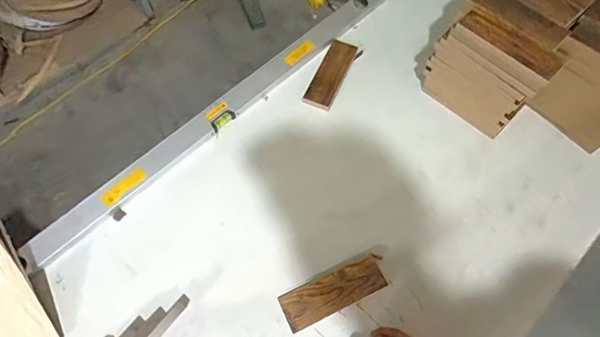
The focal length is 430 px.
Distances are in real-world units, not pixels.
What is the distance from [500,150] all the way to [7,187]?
176.5cm

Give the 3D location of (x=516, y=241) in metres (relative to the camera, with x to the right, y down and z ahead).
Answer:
(0.408, 0.137, 0.807)

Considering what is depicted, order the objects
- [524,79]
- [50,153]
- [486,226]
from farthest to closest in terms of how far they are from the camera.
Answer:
[50,153]
[486,226]
[524,79]

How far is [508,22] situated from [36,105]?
1838 mm

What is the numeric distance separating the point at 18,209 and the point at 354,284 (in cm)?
156.2

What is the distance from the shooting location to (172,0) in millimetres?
2169

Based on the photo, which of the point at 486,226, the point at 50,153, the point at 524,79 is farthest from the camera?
the point at 50,153

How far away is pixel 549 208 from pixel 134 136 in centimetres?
163.8

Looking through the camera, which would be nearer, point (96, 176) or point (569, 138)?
point (569, 138)

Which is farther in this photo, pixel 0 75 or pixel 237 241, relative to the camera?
pixel 0 75

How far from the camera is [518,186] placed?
816mm

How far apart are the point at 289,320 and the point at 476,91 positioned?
0.533 meters

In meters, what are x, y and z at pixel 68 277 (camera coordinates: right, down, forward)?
(-0.397, 0.187, 0.730)

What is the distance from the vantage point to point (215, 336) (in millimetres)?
686

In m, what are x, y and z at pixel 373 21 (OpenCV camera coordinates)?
(0.162, -0.326, 0.946)

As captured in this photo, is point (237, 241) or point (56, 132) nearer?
point (237, 241)

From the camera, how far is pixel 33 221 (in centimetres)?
171.5

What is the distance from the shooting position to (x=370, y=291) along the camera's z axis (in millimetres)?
705

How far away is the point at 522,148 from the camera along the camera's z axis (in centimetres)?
83.8

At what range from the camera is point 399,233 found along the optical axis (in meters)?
0.766

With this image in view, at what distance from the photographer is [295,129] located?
0.851m

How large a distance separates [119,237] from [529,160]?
786 millimetres

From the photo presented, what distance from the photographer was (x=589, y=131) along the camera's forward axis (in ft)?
2.776
